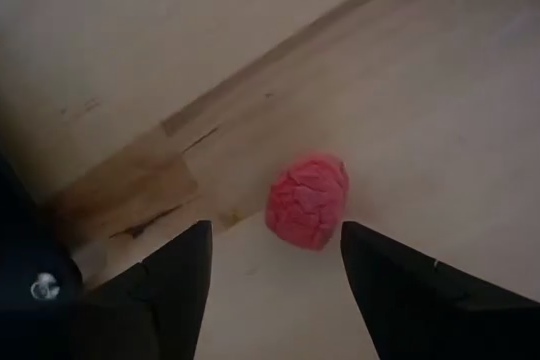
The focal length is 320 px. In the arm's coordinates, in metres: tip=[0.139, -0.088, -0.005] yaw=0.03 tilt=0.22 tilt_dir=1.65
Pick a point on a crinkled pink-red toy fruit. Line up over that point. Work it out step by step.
Crinkled pink-red toy fruit: at (306, 201)
Going straight down, the gripper lands at: (276, 238)
Error right in the image ≈ 0.009 m
Error up in the image ≈ 0.013 m
Image right, in the arm's axes = (cos(yaw), sin(yaw)) = (cos(0.03), sin(0.03)) = (1.000, 0.030)
Image up, in the arm's axes = (-sin(yaw), cos(yaw)) = (-0.030, 1.000)
Move = error right * image right + error up * image up = 0.009 * (1.000, 0.030) + 0.013 * (-0.030, 1.000) = (0.009, 0.013) m
Goal = tip + move = (0.139, -0.088) + (0.009, 0.013) = (0.148, -0.075) m
Distance to move = sqrt(0.009^2 + 0.013^2) = 0.016 m
Lined up before the move (within 0.02 m)? 0.016 < 0.02, so yes
